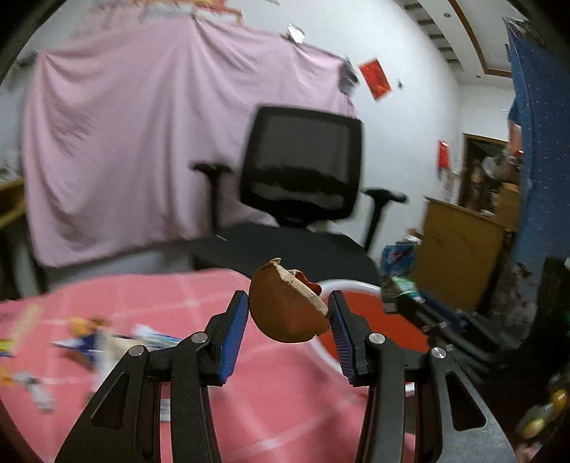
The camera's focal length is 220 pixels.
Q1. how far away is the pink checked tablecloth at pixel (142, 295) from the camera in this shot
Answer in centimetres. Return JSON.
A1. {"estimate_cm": 25.9}

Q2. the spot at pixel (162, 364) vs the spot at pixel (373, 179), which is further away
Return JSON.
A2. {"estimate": "spot at pixel (373, 179)"}

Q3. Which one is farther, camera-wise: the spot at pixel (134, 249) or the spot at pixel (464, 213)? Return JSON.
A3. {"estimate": "spot at pixel (134, 249)"}

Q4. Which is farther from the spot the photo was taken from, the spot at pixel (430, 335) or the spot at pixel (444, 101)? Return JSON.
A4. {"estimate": "spot at pixel (444, 101)"}

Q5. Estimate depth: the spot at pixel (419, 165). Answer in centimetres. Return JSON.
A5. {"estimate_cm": 198.9}

